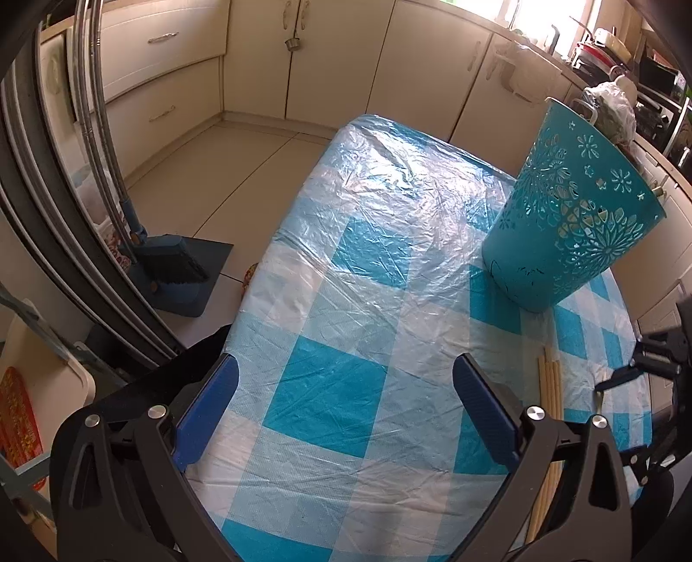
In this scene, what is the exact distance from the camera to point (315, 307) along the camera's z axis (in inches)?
6.42

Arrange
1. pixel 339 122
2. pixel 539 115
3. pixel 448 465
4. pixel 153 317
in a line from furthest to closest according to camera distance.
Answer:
pixel 339 122
pixel 539 115
pixel 153 317
pixel 448 465

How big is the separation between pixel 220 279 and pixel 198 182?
47.1 cm

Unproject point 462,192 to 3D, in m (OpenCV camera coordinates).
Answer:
(0.139, -0.104, 0.278)

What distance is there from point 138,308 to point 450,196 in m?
0.420

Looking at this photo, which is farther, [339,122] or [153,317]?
[339,122]

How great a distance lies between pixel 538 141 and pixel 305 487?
27.0cm

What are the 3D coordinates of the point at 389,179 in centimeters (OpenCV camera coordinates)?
(4.8, -10.6, 25.9)

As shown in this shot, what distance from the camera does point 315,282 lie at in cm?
17.3

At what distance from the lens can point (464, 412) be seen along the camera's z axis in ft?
0.458

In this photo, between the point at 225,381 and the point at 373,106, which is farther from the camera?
the point at 373,106

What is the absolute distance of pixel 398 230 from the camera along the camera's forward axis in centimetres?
21.9

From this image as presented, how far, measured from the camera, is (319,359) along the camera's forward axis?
14.5 cm

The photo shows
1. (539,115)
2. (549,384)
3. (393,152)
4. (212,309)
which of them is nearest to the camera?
(549,384)

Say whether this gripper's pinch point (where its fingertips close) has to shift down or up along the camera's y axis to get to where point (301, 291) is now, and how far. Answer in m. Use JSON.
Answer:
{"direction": "up", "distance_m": 0.028}

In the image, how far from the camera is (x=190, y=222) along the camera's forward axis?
0.730m

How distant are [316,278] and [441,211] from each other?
0.153 meters

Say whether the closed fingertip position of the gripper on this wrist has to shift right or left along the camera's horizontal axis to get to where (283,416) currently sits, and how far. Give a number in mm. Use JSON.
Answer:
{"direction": "left", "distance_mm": 31}

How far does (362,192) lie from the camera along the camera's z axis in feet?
0.781

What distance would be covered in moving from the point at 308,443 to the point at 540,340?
204 millimetres

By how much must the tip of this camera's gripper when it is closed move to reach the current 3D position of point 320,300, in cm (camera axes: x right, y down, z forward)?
(-1.5, -2.3, 3.6)

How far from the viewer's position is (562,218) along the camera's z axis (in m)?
0.132

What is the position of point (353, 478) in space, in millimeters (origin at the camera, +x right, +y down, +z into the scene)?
(5, 101, 109)

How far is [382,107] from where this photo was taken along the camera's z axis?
920 mm

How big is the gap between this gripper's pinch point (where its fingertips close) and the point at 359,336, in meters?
0.029

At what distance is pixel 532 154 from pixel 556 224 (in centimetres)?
6.1

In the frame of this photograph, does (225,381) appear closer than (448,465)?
Yes
